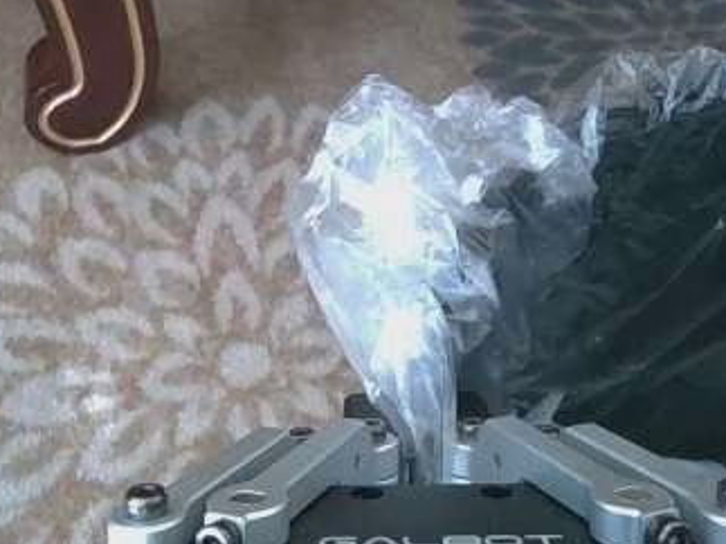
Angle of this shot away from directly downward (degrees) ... 34
